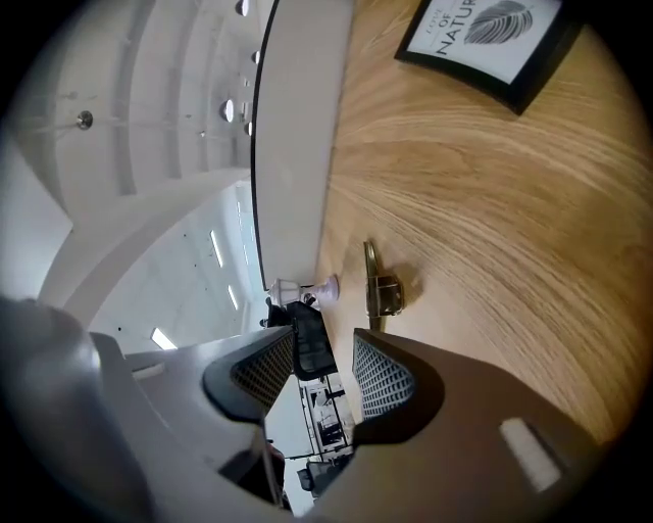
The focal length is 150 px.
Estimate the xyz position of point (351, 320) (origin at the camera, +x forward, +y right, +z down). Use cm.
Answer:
(35.1, 6.2, 15.7)

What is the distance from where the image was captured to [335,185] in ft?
1.39

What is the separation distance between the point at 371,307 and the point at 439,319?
9.1cm

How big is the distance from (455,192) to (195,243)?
5625mm

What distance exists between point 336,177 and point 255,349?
1.456 ft

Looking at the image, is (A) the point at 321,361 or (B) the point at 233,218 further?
(B) the point at 233,218

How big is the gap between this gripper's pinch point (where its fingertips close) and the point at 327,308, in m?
0.47

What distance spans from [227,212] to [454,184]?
5905 mm

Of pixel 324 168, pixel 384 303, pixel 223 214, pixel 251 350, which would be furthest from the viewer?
pixel 223 214

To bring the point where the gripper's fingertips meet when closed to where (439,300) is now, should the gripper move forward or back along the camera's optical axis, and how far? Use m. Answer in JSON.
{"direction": "forward", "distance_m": 0.031}

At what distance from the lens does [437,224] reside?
13.8 cm

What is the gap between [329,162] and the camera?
459 millimetres

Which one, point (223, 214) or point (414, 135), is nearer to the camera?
point (414, 135)

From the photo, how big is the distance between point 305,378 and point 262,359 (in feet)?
2.53

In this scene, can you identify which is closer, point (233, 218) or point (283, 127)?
point (283, 127)

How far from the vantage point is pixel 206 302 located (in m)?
4.32

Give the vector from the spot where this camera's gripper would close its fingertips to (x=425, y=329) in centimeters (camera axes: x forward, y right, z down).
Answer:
(4.4, 12.4, 3.4)

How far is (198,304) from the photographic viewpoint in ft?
12.47

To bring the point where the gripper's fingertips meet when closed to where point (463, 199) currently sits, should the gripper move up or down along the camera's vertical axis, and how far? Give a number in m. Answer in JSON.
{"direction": "up", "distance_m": 0.103}

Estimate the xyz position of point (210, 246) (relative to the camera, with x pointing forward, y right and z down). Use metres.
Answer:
(4.517, -3.885, -0.280)

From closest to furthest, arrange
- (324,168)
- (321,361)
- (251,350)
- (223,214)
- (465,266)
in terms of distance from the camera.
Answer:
(251,350)
(465,266)
(324,168)
(321,361)
(223,214)

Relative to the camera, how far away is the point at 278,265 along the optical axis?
648 mm

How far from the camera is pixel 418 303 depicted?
0.16 m

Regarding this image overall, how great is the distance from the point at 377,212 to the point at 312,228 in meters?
0.37

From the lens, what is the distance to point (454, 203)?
0.383 ft

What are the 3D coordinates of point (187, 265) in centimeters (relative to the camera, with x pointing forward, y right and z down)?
(345.0, -385.8, 28.2)

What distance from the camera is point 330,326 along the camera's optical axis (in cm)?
51.8
